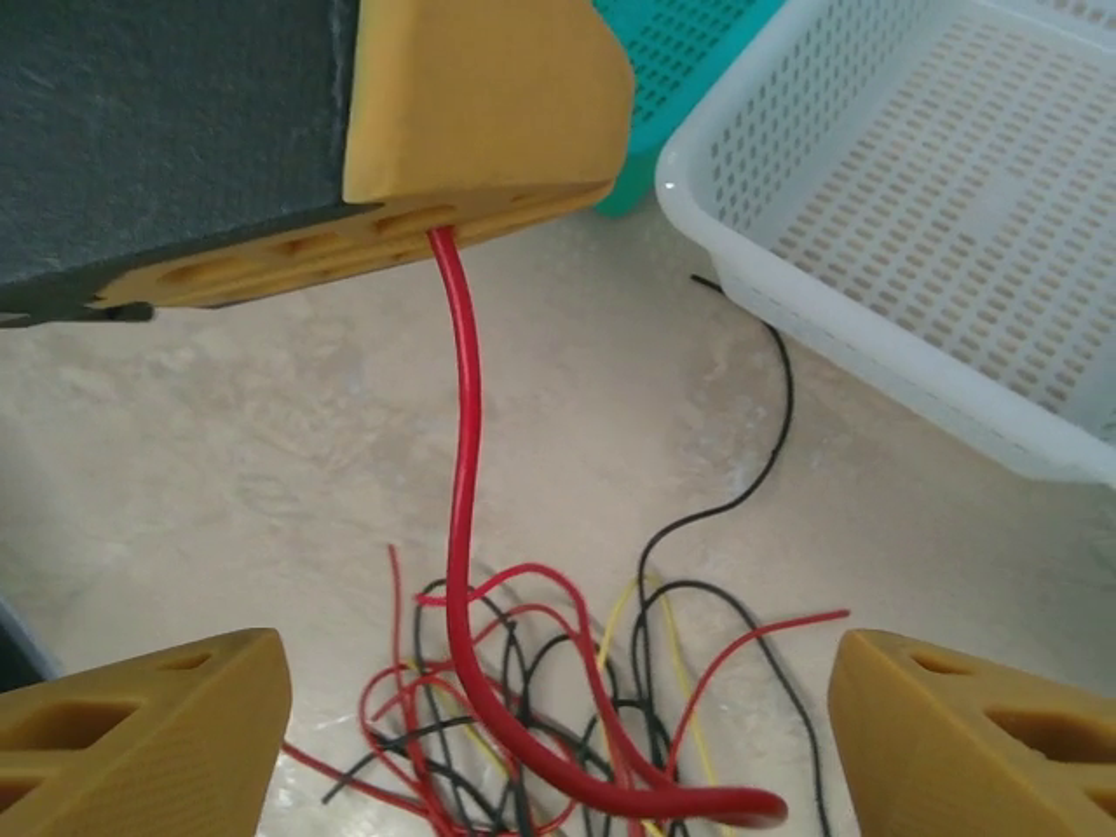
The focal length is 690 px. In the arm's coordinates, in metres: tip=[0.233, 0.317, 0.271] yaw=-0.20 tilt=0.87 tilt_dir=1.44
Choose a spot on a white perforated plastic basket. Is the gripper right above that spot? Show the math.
White perforated plastic basket: at (942, 210)
Going straight down, the gripper lands at: (607, 689)
Offset right in the image ≈ 0.201 m
Offset up in the image ≈ 0.255 m
Image right, in the arm's axes = (cos(yaw), sin(yaw)) = (cos(-0.20), sin(-0.20)) = (0.980, -0.199)
Image up, in the arm's axes = (-sin(yaw), cos(yaw)) = (0.199, 0.980)
Move = offset right × image right + offset up × image up = 0.201 × (0.980, -0.199) + 0.255 × (0.199, 0.980) = (0.248, 0.210) m
Goal = tip + move = (0.233, 0.317) + (0.248, 0.210) = (0.481, 0.527) m
Length of the move = √(0.248² + 0.210²) = 0.325 m
Lined up (within 0.02 m)? 0.325 ≥ 0.02, so no
